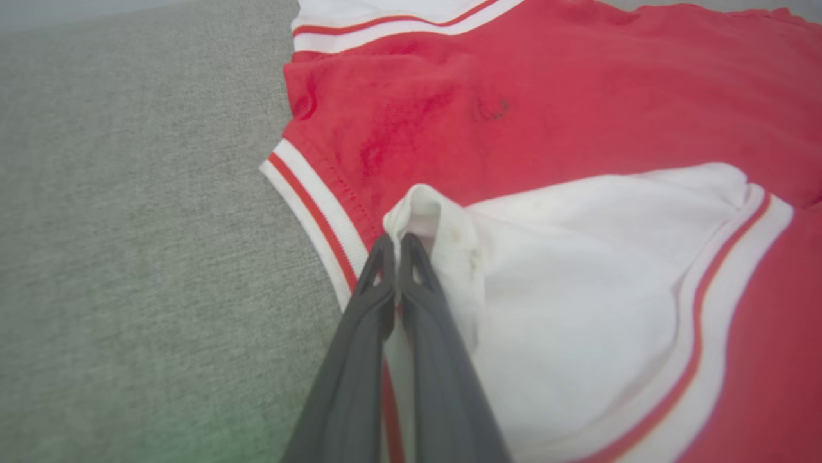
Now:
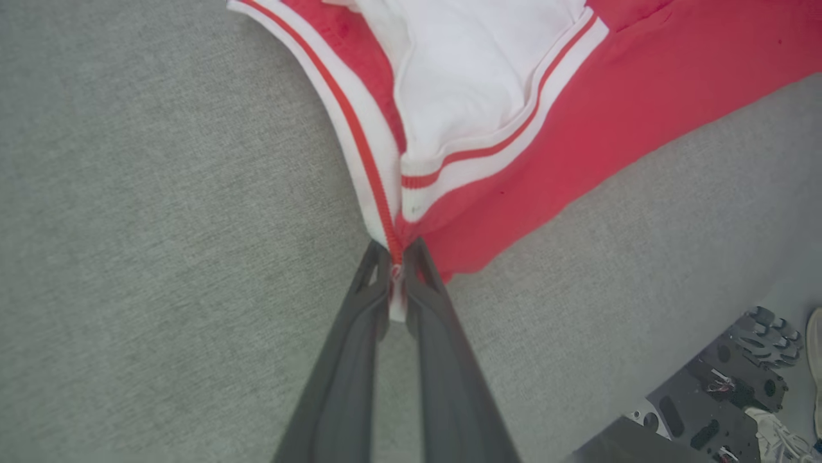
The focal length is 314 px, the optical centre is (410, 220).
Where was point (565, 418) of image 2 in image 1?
out of view
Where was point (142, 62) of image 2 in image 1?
[120, 258]
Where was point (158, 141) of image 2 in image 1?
[95, 398]
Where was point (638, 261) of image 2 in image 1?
out of view
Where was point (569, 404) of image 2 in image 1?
out of view
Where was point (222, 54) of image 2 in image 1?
[237, 255]
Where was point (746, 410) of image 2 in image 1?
out of view
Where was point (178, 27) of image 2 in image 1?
[187, 211]
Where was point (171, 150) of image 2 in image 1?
[109, 420]
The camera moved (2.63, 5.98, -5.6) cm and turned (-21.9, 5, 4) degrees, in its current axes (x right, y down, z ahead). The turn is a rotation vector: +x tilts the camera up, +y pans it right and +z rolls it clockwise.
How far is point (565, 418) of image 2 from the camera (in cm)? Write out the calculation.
Same point in image 1: out of view, so can't triangulate
Depth by eye ≈ 17.4 cm
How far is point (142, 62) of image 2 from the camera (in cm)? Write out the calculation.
Same point in image 1: (120, 258)
Lens distortion: too large to triangulate
Depth by eye ≈ 14.5 cm
